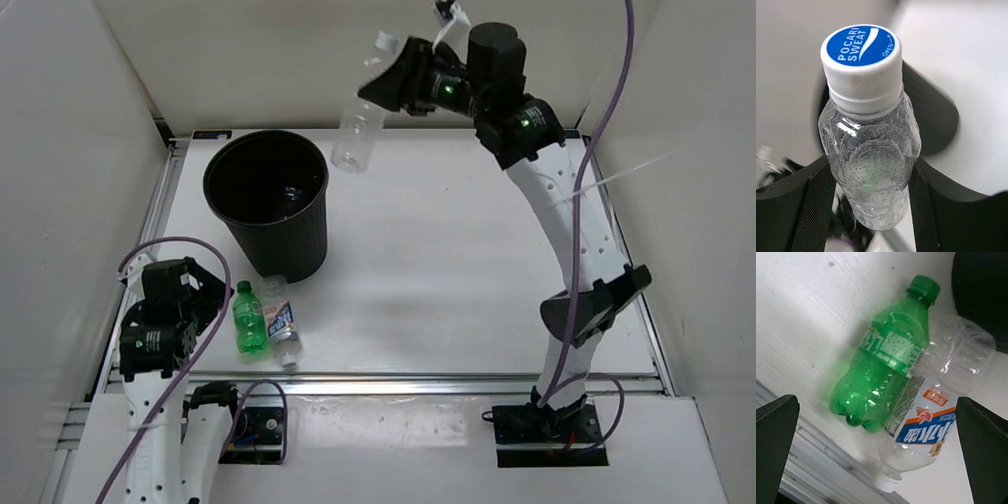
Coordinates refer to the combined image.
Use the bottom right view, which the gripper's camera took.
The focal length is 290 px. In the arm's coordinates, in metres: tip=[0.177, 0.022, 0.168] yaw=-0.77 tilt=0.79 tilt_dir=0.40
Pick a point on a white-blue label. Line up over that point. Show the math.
White-blue label: at (931, 418)
Where the gripper would land: (825, 361)
Gap right in the image ≈ 0.089 m
Gap up in the image ≈ -0.053 m
Image right, in the arm's axes = (cos(yaw), sin(yaw)) = (cos(-0.77), sin(-0.77)) = (0.718, -0.696)
Image up, in the arm's axes = (-sin(yaw), cos(yaw)) = (0.696, 0.718)
Move = gap right · image right + gap up · image up = 0.089 · (0.718, -0.696) + (-0.053) · (0.696, 0.718) = (0.027, -0.100) m
New position = tip + move = (0.177, 0.022) + (0.027, -0.100) = (0.204, -0.078) m
Length of the move = √(0.027² + (-0.100)²) = 0.104 m
Already lined up (within 0.02 m)? 0.104 ≥ 0.02, so no
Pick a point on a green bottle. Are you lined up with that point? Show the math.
Green bottle: at (880, 367)
Where the gripper would land: (825, 361)
Gap right in the image ≈ 0.042 m
Gap up in the image ≈ -0.001 m
Image right, in the arm's axes = (cos(yaw), sin(yaw)) = (cos(-0.77), sin(-0.77)) = (0.718, -0.696)
Image up, in the arm's axes = (-sin(yaw), cos(yaw)) = (0.696, 0.718)
Move = gap right · image right + gap up · image up = 0.042 · (0.718, -0.696) + (-0.001) · (0.696, 0.718) = (0.029, -0.030) m
New position = tip + move = (0.177, 0.022) + (0.029, -0.030) = (0.206, -0.008) m
Length of the move = √(0.029² + (-0.030)²) = 0.042 m
Lined up (within 0.02 m)? 0.042 ≥ 0.02, so no
